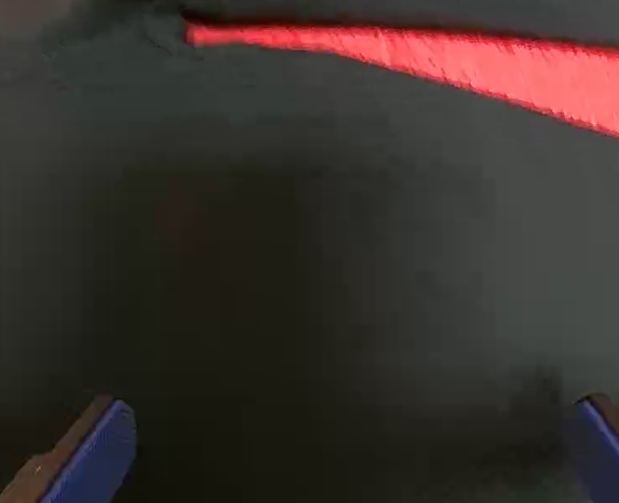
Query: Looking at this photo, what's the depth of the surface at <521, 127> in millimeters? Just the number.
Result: 152
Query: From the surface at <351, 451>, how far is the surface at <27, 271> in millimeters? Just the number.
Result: 101
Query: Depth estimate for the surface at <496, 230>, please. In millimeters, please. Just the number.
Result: 138
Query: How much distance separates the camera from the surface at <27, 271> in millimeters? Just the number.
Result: 131
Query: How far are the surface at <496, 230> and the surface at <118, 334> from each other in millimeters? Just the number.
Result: 107
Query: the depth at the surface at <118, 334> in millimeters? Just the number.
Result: 127
